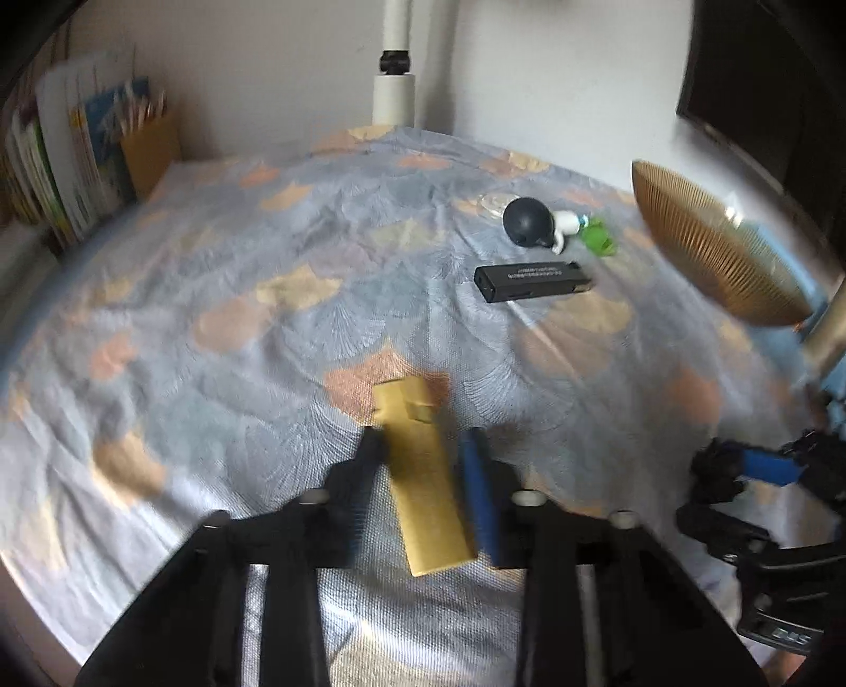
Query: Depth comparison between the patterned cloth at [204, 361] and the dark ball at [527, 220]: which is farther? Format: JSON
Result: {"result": "dark ball"}
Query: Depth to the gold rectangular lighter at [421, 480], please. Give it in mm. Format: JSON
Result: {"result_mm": 109}
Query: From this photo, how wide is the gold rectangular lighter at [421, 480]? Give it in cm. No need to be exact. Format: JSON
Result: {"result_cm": 2}
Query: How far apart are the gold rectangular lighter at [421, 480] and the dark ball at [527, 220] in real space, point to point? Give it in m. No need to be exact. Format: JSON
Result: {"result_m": 0.18}
